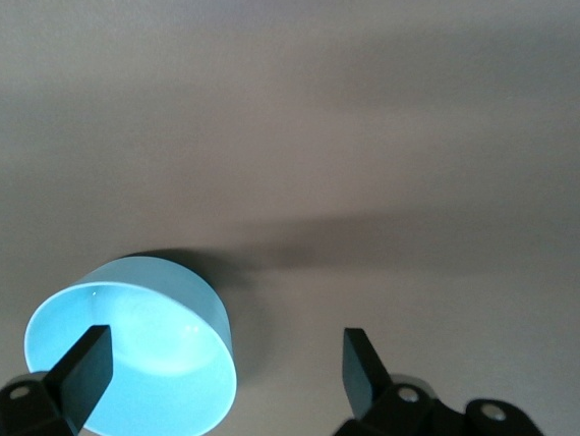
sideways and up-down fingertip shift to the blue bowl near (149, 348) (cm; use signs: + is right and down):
-6.1, 5.5
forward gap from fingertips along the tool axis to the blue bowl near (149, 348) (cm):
9.3
